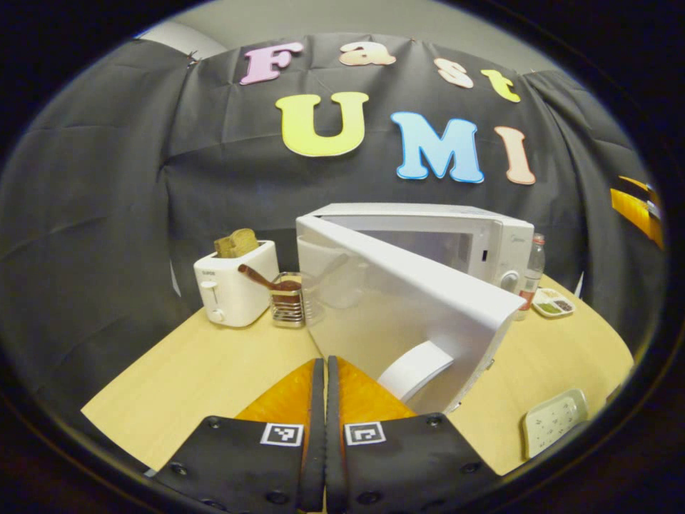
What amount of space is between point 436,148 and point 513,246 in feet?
1.931

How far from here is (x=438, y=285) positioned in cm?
12.5

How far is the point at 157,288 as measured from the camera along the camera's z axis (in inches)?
25.51

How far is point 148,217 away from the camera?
609 mm

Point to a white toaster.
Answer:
(235, 289)

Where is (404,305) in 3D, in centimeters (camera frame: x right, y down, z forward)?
(4.3, 3.8, 14.8)

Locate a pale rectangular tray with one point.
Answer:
(556,420)

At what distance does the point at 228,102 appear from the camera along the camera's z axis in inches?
25.63

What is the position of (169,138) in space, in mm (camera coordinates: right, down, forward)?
(-739, -598, 638)

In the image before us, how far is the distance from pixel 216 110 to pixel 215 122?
3.01 inches

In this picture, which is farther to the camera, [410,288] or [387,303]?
[387,303]

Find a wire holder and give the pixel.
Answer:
[288, 303]

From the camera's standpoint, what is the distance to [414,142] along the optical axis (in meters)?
0.727

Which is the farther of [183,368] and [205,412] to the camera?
[183,368]

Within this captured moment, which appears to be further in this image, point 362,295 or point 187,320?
point 187,320

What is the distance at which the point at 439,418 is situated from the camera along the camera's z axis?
0.062 m

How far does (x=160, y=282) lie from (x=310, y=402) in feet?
2.970

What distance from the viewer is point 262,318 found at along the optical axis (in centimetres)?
52.7

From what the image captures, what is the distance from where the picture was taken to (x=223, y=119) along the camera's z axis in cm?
67.0

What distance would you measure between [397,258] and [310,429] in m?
0.141
